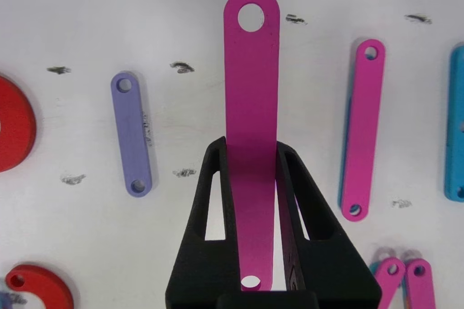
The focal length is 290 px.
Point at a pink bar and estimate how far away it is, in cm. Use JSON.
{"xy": [368, 76], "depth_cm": 20.2}
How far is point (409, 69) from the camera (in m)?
0.217
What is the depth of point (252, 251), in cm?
13.6
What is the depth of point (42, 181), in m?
0.214
